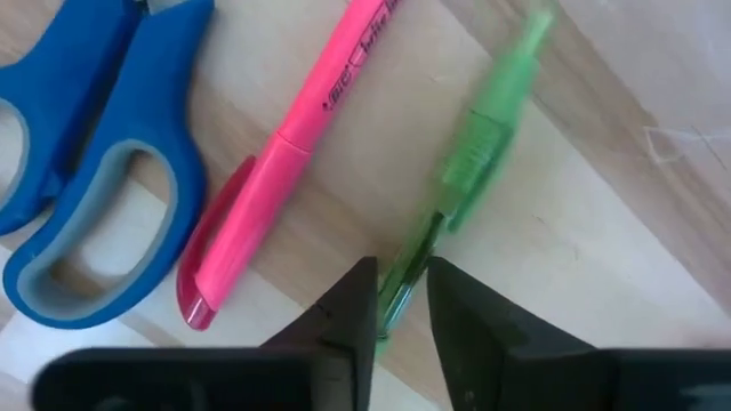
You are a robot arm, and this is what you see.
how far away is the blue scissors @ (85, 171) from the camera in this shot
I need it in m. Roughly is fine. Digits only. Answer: 0.09
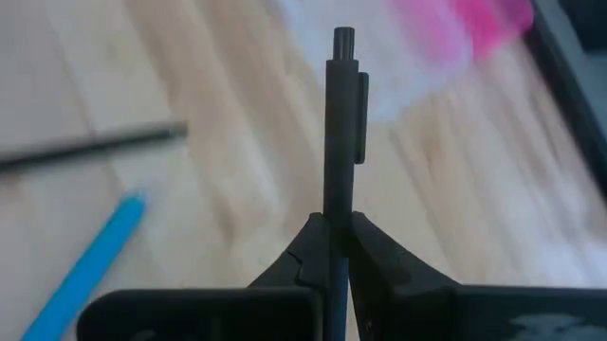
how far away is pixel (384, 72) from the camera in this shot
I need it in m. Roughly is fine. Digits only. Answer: 0.27
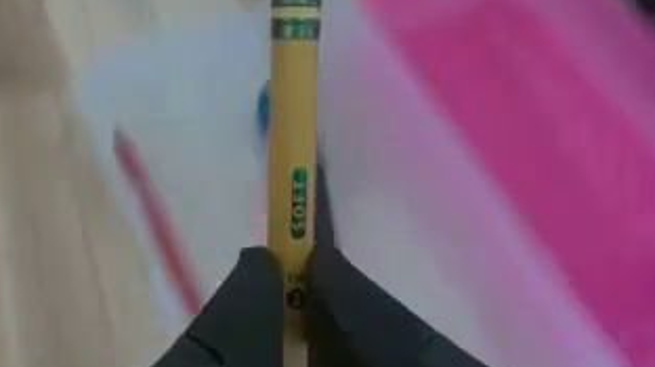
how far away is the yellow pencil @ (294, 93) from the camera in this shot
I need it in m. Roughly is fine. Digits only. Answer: 0.10
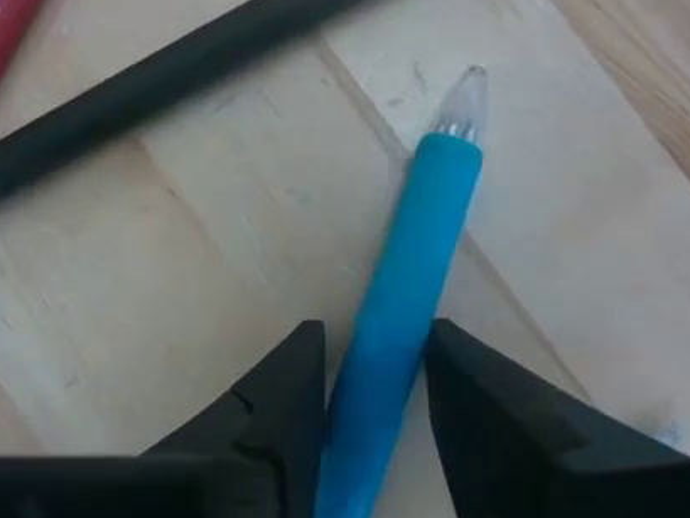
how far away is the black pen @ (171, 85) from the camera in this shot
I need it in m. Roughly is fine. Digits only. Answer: 0.10
